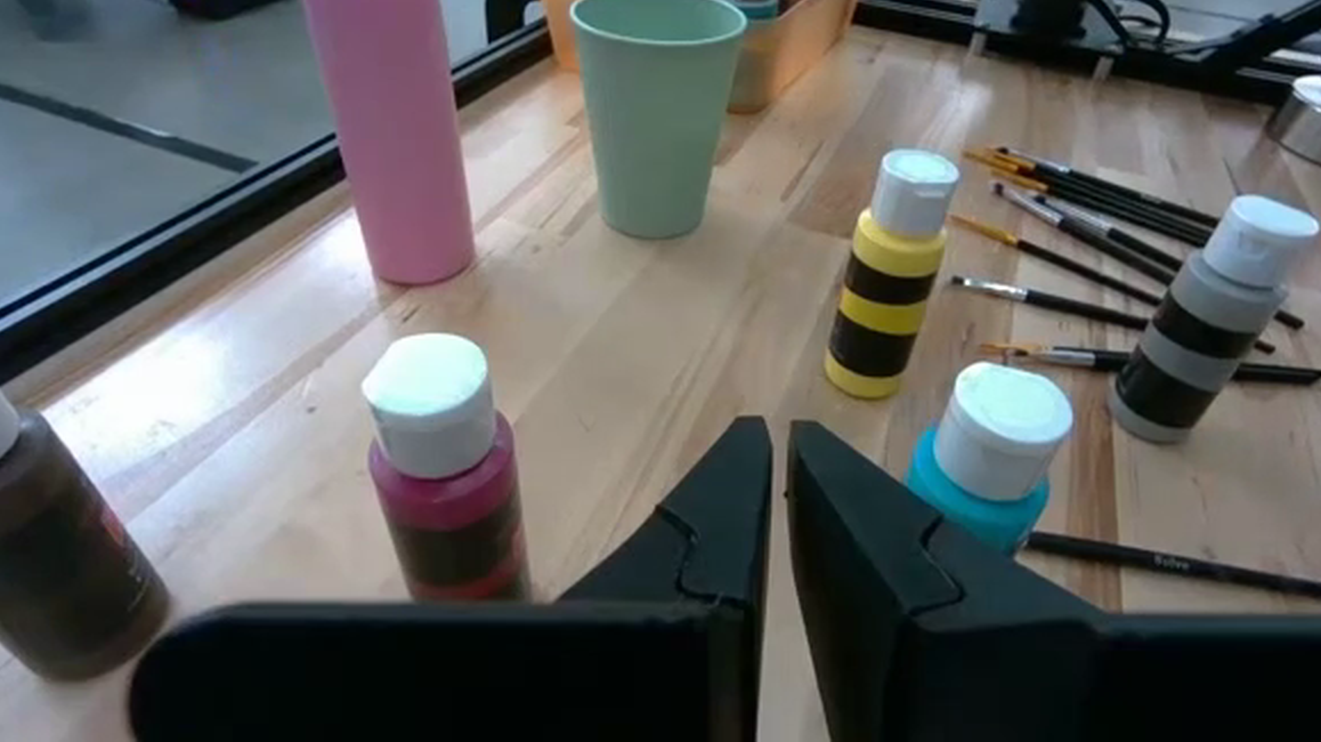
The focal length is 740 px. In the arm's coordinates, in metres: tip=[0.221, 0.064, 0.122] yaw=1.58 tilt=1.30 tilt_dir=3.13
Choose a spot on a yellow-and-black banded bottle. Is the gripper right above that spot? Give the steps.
Yellow-and-black banded bottle: at (897, 249)
Spot straight below the gripper: below the picture
Error right in the picture ~ 0.060 m
Error up in the picture ~ 0.159 m
Picture right, in the arm's axes = (cos(yaw), sin(yaw)) = (cos(1.58), sin(1.58)) = (-0.009, 1.000)
Picture up, in the arm's axes = (-sin(yaw), cos(yaw)) = (-1.000, -0.009)
Move = error right * picture right + error up * picture up = 0.060 * (-0.009, 1.000) + 0.159 * (-1.000, -0.009) = (-0.160, 0.059) m
Target = tip + move = (0.221, 0.064) + (-0.160, 0.059) = (0.061, 0.123) m
Distance to move = sqrt((-0.160)**2 + 0.059**2) = 0.171 m
Lined up (within 0.02 m)? 0.171 >= 0.02, so no
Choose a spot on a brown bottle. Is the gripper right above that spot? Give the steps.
Brown bottle: at (71, 590)
Spot straight below the gripper: below the picture
Error right in the picture ~ -0.170 m
Error up in the picture ~ 0.038 m
Picture right, in the arm's axes = (cos(yaw), sin(yaw)) = (cos(1.58), sin(1.58)) = (-0.009, 1.000)
Picture up, in the arm's axes = (-sin(yaw), cos(yaw)) = (-1.000, -0.009)
Move = error right * picture right + error up * picture up = -0.170 * (-0.009, 1.000) + 0.038 * (-1.000, -0.009) = (-0.036, -0.170) m
Target = tip + move = (0.221, 0.064) + (-0.036, -0.170) = (0.185, -0.106) m
Distance to move = sqrt((-0.036)**2 + (-0.170)**2) = 0.174 m
Lined up (within 0.02 m)? 0.174 >= 0.02, so no
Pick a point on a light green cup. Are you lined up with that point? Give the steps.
Light green cup: at (639, 81)
Spot straight below the gripper: below the picture
Error right in the picture ~ -0.042 m
Error up in the picture ~ 0.257 m
Picture right, in the arm's axes = (cos(yaw), sin(yaw)) = (cos(1.58), sin(1.58)) = (-0.009, 1.000)
Picture up, in the arm's axes = (-sin(yaw), cos(yaw)) = (-1.000, -0.009)
Move = error right * picture right + error up * picture up = -0.042 * (-0.009, 1.000) + 0.257 * (-1.000, -0.009) = (-0.257, -0.044) m
Target = tip + move = (0.221, 0.064) + (-0.257, -0.044) = (-0.036, 0.020) m
Distance to move = sqrt((-0.257)**2 + (-0.044)**2) = 0.261 m
Lined up (within 0.02 m)? 0.261 >= 0.02, so no
